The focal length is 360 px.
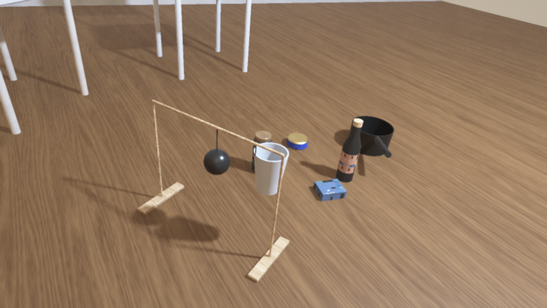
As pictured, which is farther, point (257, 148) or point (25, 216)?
point (25, 216)

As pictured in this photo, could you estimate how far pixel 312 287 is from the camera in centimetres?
87.5

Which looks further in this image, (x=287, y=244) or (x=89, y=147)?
(x=89, y=147)

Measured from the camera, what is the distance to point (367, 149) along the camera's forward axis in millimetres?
1406

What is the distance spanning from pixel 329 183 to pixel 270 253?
1.229 ft

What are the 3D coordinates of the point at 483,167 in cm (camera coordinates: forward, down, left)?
(143.0, 5.5, -84.7)

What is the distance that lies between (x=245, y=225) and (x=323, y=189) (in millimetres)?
294

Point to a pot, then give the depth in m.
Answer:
[372,140], 1.380 m

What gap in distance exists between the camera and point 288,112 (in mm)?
1679

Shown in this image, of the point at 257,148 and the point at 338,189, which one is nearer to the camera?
the point at 257,148

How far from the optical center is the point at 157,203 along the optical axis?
1.05 meters

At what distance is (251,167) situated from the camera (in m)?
1.25

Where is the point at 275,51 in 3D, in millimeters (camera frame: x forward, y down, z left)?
(2459, -712, -11)

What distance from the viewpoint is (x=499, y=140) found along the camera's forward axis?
164.5cm

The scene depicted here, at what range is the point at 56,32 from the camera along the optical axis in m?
2.33

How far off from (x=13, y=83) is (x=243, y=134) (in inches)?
44.36

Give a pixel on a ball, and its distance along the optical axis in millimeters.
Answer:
(217, 162), 850 millimeters

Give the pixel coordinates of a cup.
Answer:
[268,168]

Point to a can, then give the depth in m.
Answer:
(297, 141), 1.391 m

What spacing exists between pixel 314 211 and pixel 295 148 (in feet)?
1.15

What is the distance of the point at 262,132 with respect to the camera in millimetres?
1195
